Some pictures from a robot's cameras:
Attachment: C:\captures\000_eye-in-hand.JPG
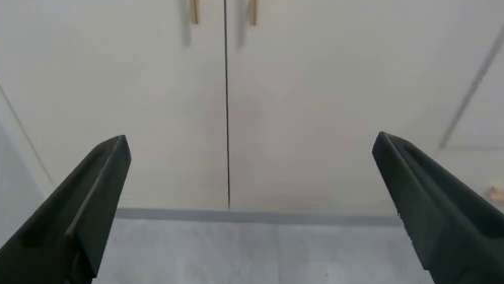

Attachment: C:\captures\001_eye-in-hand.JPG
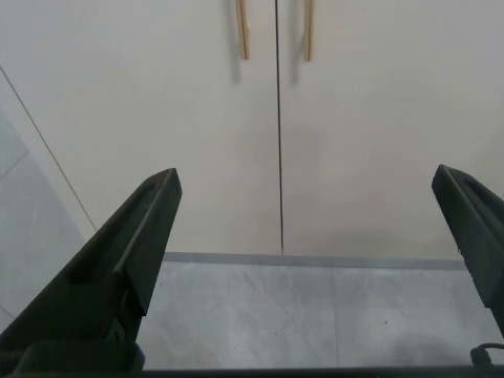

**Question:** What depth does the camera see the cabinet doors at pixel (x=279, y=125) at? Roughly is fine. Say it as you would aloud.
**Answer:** Twenty-one inches.

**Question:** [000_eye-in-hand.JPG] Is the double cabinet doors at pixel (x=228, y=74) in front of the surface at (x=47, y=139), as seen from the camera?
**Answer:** Yes.

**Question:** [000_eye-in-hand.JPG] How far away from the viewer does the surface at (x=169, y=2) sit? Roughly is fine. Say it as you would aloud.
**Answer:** Eighteen inches.

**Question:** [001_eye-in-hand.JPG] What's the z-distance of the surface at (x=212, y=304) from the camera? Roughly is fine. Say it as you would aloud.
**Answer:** Thirty-one inches.

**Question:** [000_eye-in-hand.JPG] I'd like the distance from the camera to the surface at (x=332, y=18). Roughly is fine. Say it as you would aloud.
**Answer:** Nineteen inches.

